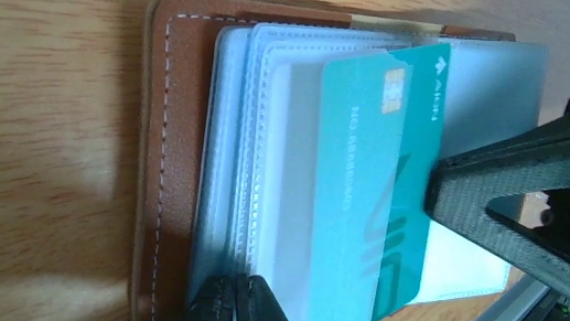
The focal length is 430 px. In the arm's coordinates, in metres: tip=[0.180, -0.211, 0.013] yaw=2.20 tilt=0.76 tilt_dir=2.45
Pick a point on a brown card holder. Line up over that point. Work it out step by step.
Brown card holder: at (184, 22)
Spot straight below the gripper: (210, 282)
Offset right in the picture ≈ -0.008 m
Offset up in the picture ≈ 0.059 m
Picture right, in the arm's axes = (cos(yaw), sin(yaw)) = (cos(2.20), sin(2.20)) = (-0.589, 0.808)
Picture up, in the arm's axes = (-sin(yaw), cos(yaw)) = (-0.808, -0.589)
Move = offset right × picture right + offset up × picture up = -0.008 × (-0.589, 0.808) + 0.059 × (-0.808, -0.589) = (-0.043, -0.041) m
New position = tip + move = (0.180, -0.211) + (-0.043, -0.041) = (0.137, -0.252) m
Length of the move = √((-0.043)² + (-0.041)²) = 0.059 m
Already lined up (within 0.02 m)? 0.059 ≥ 0.02, so no
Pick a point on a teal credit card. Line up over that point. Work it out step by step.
Teal credit card: at (407, 227)
Spot straight below the gripper: (210, 282)
Offset right in the picture ≈ 0.063 m
Offset up in the picture ≈ 0.000 m
Picture right, in the arm's axes = (cos(yaw), sin(yaw)) = (cos(2.20), sin(2.20)) = (-0.589, 0.808)
Picture up, in the arm's axes = (-sin(yaw), cos(yaw)) = (-0.808, -0.589)
Move = offset right × picture right + offset up × picture up = 0.063 × (-0.589, 0.808) + 0.000 × (-0.808, -0.589) = (-0.037, 0.051) m
New position = tip + move = (0.180, -0.211) + (-0.037, 0.051) = (0.143, -0.160) m
Length of the move = √((-0.037)² + 0.051²) = 0.063 m
Already lined up (within 0.02 m)? 0.063 ≥ 0.02, so no
